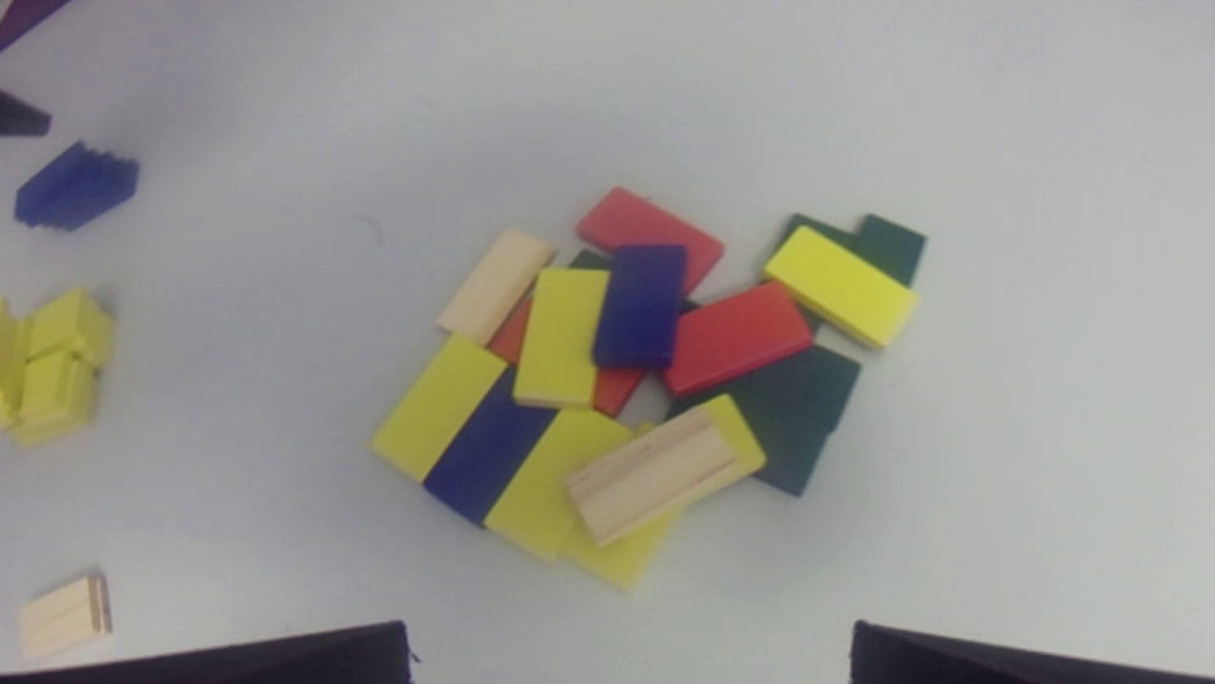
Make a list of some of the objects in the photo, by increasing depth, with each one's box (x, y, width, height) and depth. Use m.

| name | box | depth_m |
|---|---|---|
| natural wooden block | [567, 396, 199, 149] | 0.184 |
| natural wooden block | [19, 572, 94, 88] | 0.185 |
| yellow block | [483, 409, 149, 152] | 0.191 |
| dark green block | [669, 390, 160, 106] | 0.194 |
| blue block | [593, 246, 94, 124] | 0.199 |
| red block | [664, 283, 149, 115] | 0.199 |
| yellow block | [514, 268, 95, 139] | 0.199 |
| blue block | [423, 367, 134, 159] | 0.199 |
| yellow block | [13, 351, 82, 97] | 0.200 |
| yellow block | [764, 226, 152, 122] | 0.200 |
| red block | [593, 369, 53, 48] | 0.201 |
| yellow block | [370, 335, 137, 148] | 0.203 |
| yellow block | [27, 288, 86, 82] | 0.208 |
| dark green block | [850, 215, 76, 71] | 0.213 |
| natural wooden block | [438, 230, 116, 116] | 0.220 |
| red block | [577, 188, 147, 106] | 0.223 |
| blue block | [15, 142, 124, 89] | 0.239 |

